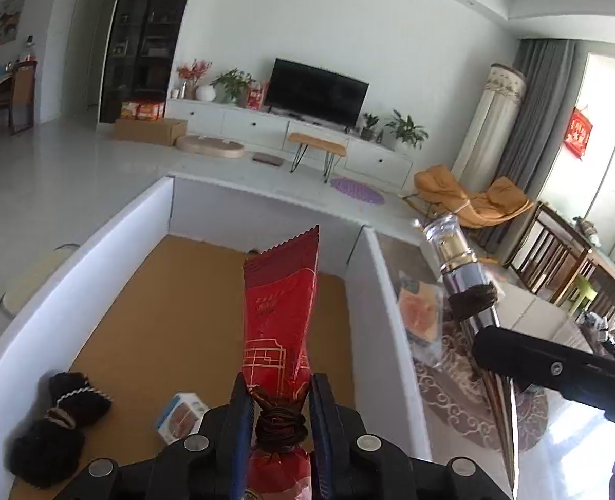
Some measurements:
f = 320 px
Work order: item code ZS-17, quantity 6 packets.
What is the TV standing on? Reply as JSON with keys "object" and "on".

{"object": "TV", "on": "long white cabinet"}

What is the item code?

ZS-17

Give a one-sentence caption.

A gripper holds a red packet above an open box in a bright living room.

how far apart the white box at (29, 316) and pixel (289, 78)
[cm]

approx. 302.6 centimeters

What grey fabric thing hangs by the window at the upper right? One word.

Curtain

